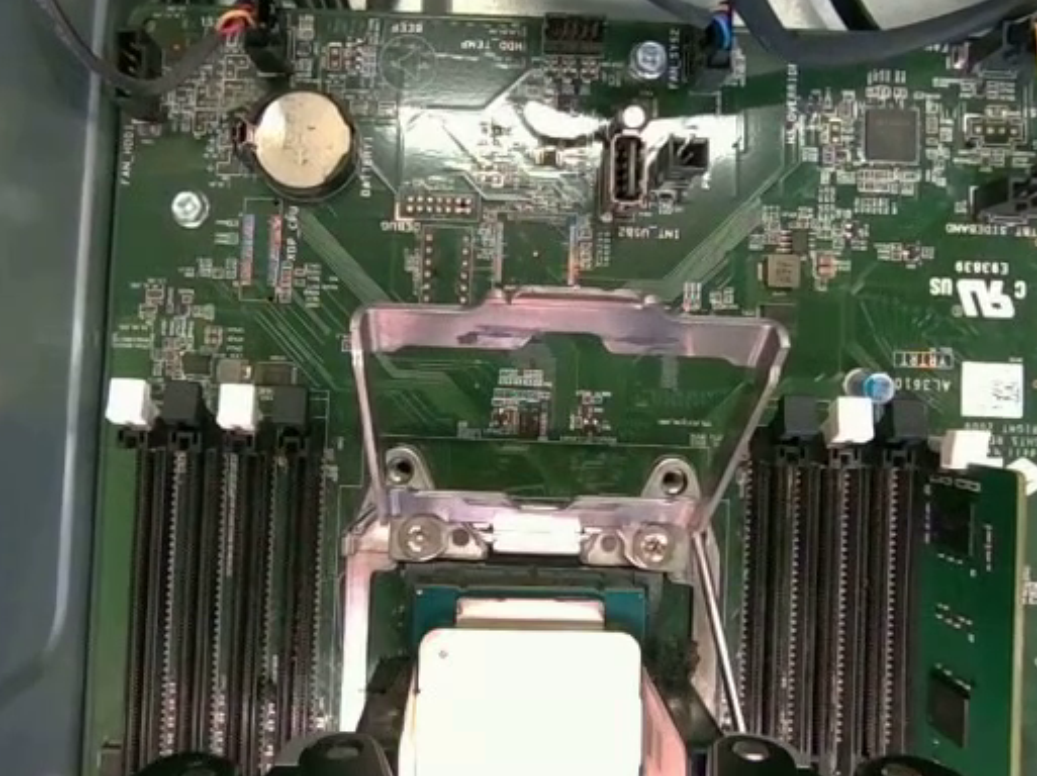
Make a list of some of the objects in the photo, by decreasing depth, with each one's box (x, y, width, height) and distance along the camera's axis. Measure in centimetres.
- black RAM slot: [742, 461, 32, 271], 16.3 cm
- black RAM slot: [275, 437, 46, 313], 16.3 cm
- black RAM slot: [121, 432, 49, 344], 16.1 cm
- metal CPU socket bracket: [342, 289, 446, 439], 16.1 cm
- black RAM slot: [885, 459, 39, 295], 15.9 cm

